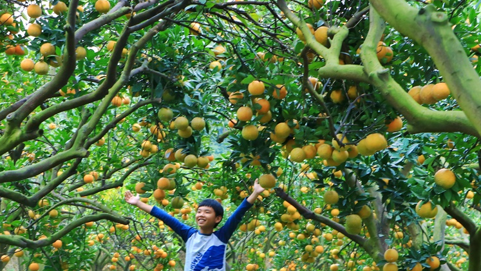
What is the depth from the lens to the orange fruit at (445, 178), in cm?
285.4
